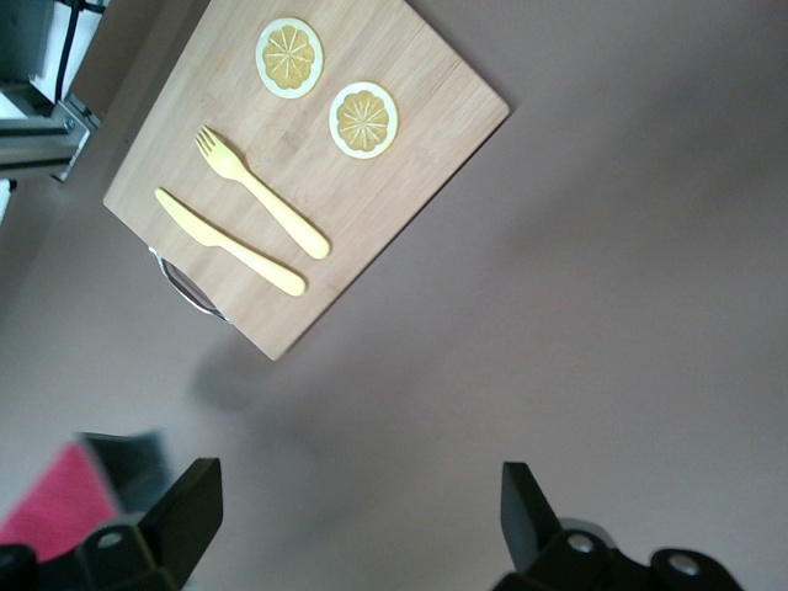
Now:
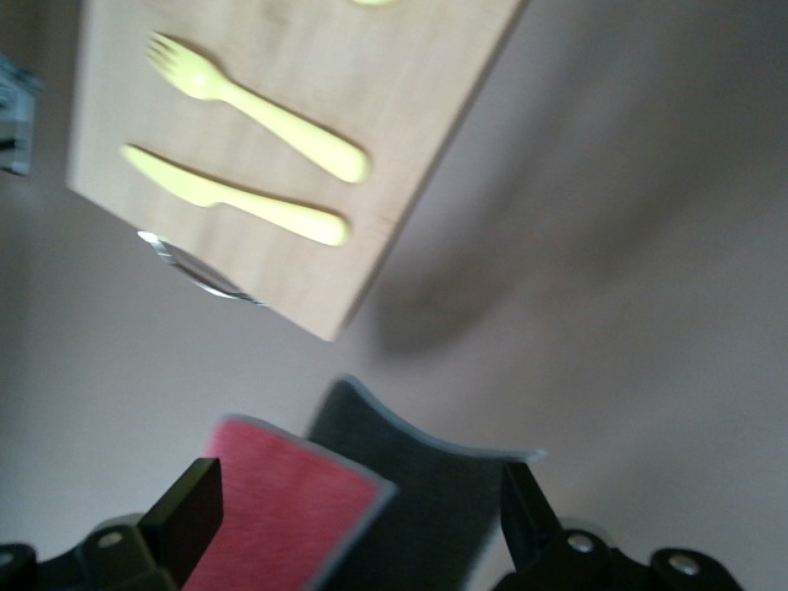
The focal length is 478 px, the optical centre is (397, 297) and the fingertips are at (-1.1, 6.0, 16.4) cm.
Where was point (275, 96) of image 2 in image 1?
[277, 189]
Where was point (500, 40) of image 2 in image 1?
[427, 201]
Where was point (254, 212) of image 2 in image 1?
[242, 259]
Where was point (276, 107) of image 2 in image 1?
[276, 197]
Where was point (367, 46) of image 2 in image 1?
[346, 178]
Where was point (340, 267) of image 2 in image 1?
[294, 311]
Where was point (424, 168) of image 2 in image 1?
[366, 262]
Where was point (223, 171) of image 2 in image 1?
[227, 226]
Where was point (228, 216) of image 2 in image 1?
[221, 256]
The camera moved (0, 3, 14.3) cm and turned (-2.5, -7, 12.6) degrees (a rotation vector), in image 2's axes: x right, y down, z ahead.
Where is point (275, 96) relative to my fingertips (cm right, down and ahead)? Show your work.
In image 1: (277, 189)
Lens distortion: small
With the camera's turn undone = (277, 189) rotated by (2.5, 7, -12.6) degrees = (314, 192)
Shift in y = 192 - 96 = 96 px
Pixels from centre = 192 - 297 = -105 px
Depth = (focal length × move down - pixels from centre × move ahead) / shift = (478 × 3 - (-105) × 14.3) / 96 = (1434 - (-1501.5)) / 96 = 2935.5 / 96 = 30.6 cm
Right of the camera = (x - centre x) × depth / focal length = (275 - 397) × 30.6 / 478 = -7.8 cm
Down from the camera = (y - centre y) × depth / focal length = (96 - 297) × 30.6 / 478 = -12.9 cm
Offset = (right, down, depth) - fingertips = (-7.8, -12.9, 30.6) - (-1.1, 6.0, 16.4) = (-6.7, -18.9, 14.2) cm
Would the fingertips close on that exact spot? no
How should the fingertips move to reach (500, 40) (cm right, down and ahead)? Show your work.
In image 1: (427, 201)
Lens distortion: small
With the camera's turn undone = (427, 201) rotated by (2.5, 7, -12.6) degrees = (462, 167)
Shift in y = 167 - 40 = 127 px
Pixels from centre = 167 - 297 = -130 px
Depth = (focal length × move down - pixels from centre × move ahead) / shift = (478 × 3 - (-130) × 14.3) / 127 = (1434 - (-1859)) / 127 = 3293 / 127 = 25.9 cm
Right of the camera ≈ 5.7 cm
Down from the camera ≈ -14.1 cm
Offset = (right, down, depth) - fingertips = (5.7, -14.1, 25.9) - (-1.1, 6.0, 16.4) = (6.8, -20.1, 9.5) cm
Would the fingertips close on that exact spot? no
